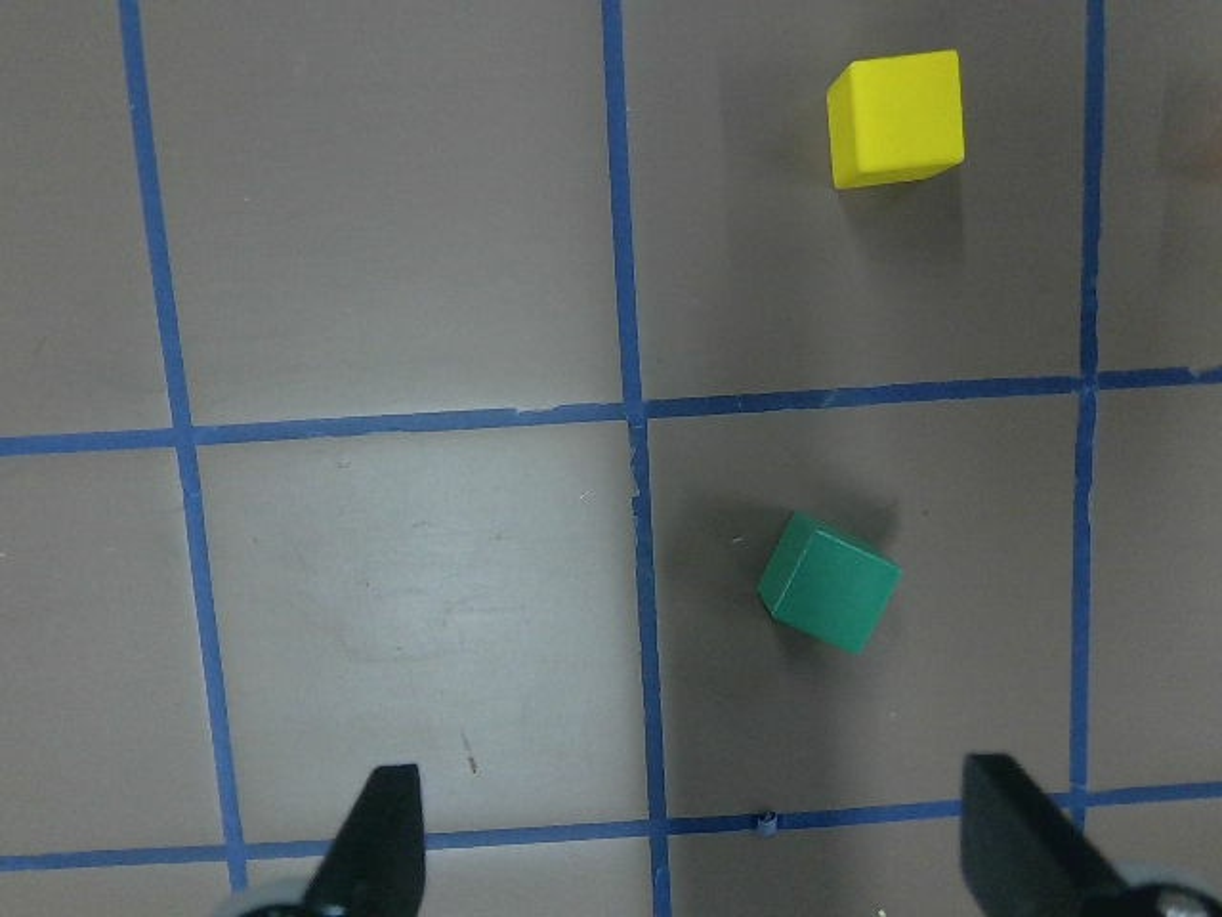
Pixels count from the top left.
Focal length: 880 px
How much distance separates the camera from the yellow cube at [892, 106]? 406 mm.
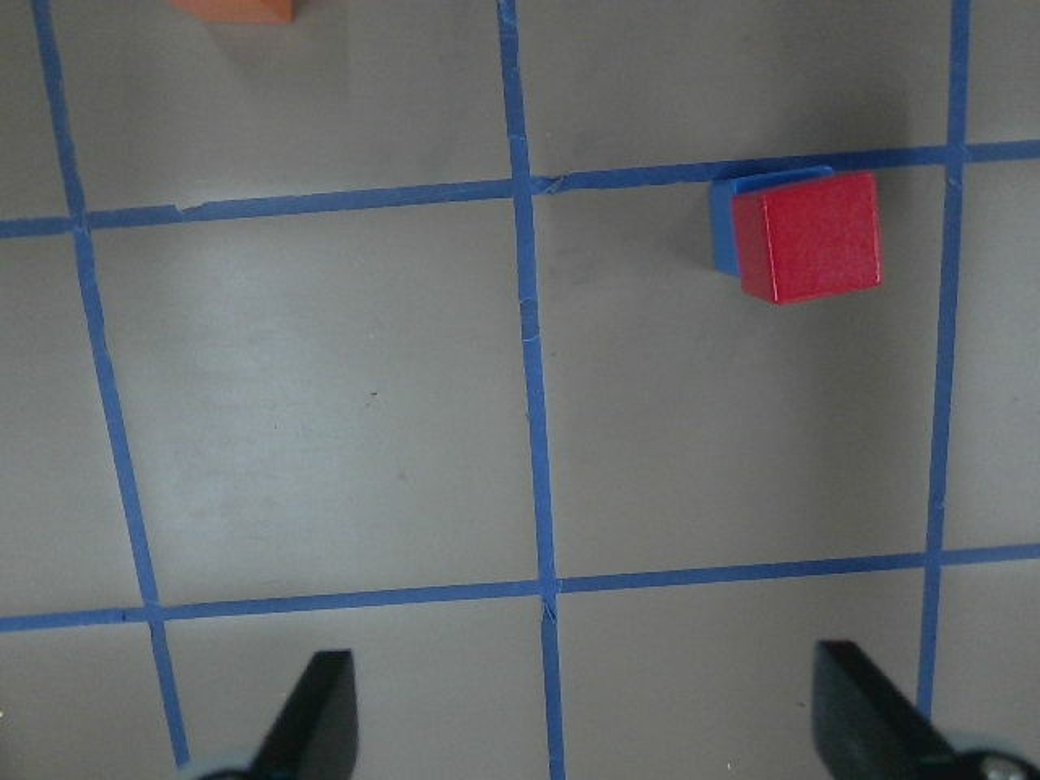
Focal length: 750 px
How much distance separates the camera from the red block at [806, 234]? 325 mm.
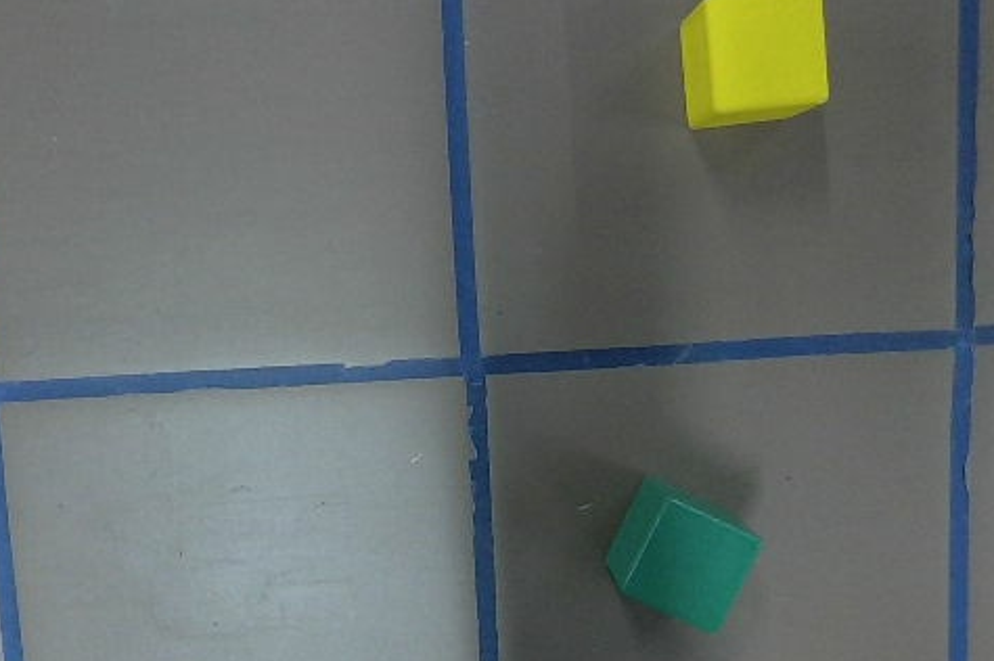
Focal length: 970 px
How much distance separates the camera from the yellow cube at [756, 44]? 414 mm.
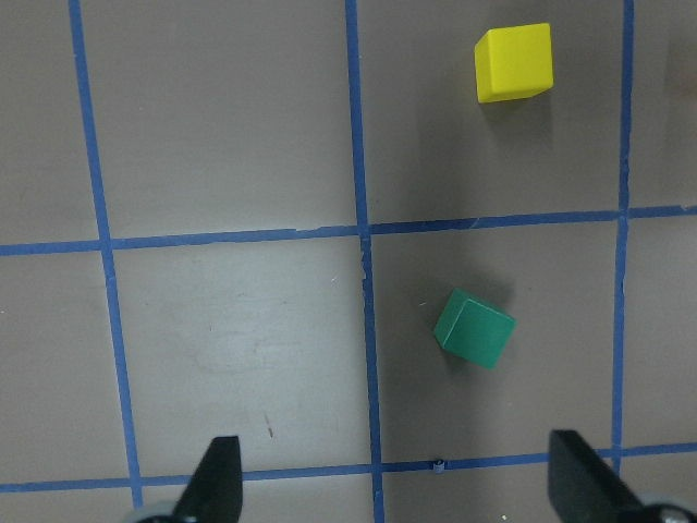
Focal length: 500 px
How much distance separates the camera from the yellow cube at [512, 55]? 403 mm.
